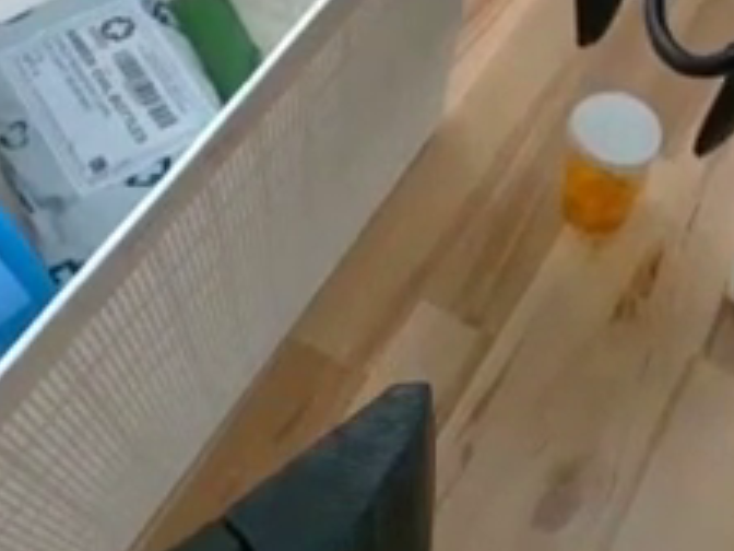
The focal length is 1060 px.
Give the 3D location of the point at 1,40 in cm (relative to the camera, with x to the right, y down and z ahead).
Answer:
(-18.0, -11.8, 56.2)

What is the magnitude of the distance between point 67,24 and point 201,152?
0.920ft

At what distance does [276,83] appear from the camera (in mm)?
352

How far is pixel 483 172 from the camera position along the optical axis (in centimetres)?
58.0

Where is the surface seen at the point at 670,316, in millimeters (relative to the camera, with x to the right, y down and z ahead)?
(157, 21, 534)

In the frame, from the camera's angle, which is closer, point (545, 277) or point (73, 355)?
point (73, 355)

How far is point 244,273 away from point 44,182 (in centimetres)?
14.5

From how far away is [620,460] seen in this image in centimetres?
50.0

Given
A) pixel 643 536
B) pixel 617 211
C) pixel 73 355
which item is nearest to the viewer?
pixel 73 355

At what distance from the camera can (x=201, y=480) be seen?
0.507 m

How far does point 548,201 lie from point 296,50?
0.252 m

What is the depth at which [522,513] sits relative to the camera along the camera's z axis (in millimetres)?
490

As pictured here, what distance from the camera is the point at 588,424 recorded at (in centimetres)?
51.0

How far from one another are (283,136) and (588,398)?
22.0 centimetres

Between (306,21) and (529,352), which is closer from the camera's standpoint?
(306,21)

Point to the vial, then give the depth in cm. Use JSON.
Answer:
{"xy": [607, 159], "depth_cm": 49.8}

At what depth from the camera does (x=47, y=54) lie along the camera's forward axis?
0.561 meters

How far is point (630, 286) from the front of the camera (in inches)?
21.41
